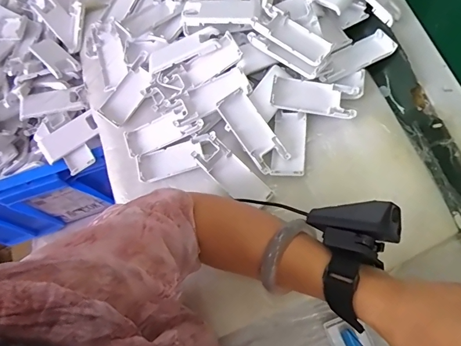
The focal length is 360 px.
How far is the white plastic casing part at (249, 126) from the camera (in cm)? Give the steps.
Edge pixels: (219, 101), (271, 172)
Physical span ≈ 10.6 cm
Span in pixels = √((271 − 219)² + (172 − 101)²) = 88 px
Depth = focal length × physical span / span in pixels = 360 × 10.6 / 88 = 43.4 cm
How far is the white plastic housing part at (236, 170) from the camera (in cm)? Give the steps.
Edge pixels: (195, 135), (259, 200)
Physical span ≈ 10.8 cm
Span in pixels = √((259 − 195)² + (200 − 135)²) = 91 px
Depth = focal length × physical span / span in pixels = 360 × 10.8 / 91 = 42.7 cm
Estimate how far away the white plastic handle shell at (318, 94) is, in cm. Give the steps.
Edge pixels: (270, 98), (356, 111)
Physical span ≈ 10.6 cm
Span in pixels = √((356 − 270)² + (111 − 98)²) = 87 px
Depth = focal length × physical span / span in pixels = 360 × 10.6 / 87 = 43.9 cm
